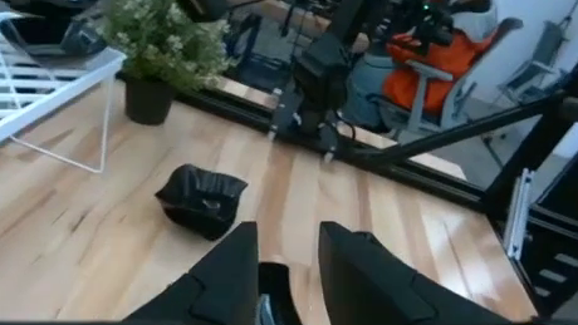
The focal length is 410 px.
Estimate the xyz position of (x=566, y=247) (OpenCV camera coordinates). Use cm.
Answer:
(49.4, 15.4, 76.5)

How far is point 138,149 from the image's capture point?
55.5 cm

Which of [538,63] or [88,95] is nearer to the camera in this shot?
[88,95]

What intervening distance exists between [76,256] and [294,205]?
29.5 centimetres

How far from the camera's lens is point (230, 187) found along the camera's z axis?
18.79 inches

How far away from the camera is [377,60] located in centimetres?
238.2

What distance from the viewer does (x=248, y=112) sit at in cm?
75.1

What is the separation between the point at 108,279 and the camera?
36.3 centimetres

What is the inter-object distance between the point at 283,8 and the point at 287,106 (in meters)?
1.367

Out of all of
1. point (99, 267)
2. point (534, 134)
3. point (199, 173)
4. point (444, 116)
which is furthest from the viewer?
point (444, 116)

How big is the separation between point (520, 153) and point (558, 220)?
188 mm

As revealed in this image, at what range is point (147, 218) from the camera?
1.473 ft

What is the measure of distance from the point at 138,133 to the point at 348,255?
559mm

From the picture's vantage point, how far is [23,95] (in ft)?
0.978

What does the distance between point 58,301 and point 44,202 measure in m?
0.133

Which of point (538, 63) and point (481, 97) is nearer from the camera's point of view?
point (538, 63)

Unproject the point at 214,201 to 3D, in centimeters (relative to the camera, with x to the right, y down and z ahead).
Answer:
(-8.5, 4.4, 45.2)

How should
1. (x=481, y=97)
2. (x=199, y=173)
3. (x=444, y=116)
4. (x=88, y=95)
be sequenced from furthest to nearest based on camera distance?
(x=481, y=97) > (x=444, y=116) > (x=88, y=95) > (x=199, y=173)

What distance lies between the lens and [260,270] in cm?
33.2

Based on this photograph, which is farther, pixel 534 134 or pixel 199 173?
pixel 534 134

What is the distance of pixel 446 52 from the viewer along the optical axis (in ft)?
7.236

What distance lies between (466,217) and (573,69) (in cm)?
27.6

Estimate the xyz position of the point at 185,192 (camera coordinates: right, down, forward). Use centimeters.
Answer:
(-11.7, 3.4, 44.8)
